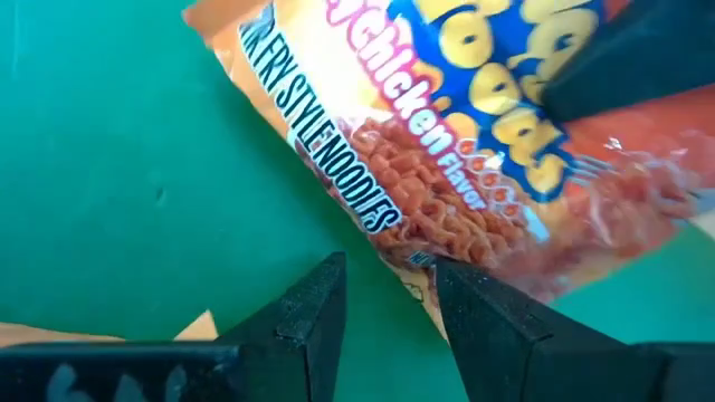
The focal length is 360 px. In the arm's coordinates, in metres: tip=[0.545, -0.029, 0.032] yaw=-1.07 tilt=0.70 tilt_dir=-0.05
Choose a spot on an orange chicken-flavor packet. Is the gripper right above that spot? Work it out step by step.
Orange chicken-flavor packet: at (448, 145)
Going straight down, the gripper lands at: (393, 267)
Offset right in the picture ~ 0.001 m
Offset up in the picture ~ 0.028 m
Picture right, in the arm's axes = (cos(yaw), sin(yaw)) = (cos(-1.07), sin(-1.07)) = (0.480, -0.877)
Picture up, in the arm's axes = (-sin(yaw), cos(yaw)) = (0.877, 0.480)
Move = offset right * picture right + offset up * picture up = 0.001 * (0.480, -0.877) + 0.028 * (0.877, 0.480) = (0.025, 0.013) m
Target = tip + move = (0.545, -0.029) + (0.025, 0.013) = (0.570, -0.016) m
Length of the move = sqrt(0.025**2 + 0.013**2) = 0.028 m
Lined up (within 0.02 m)? 0.028 >= 0.02, so no
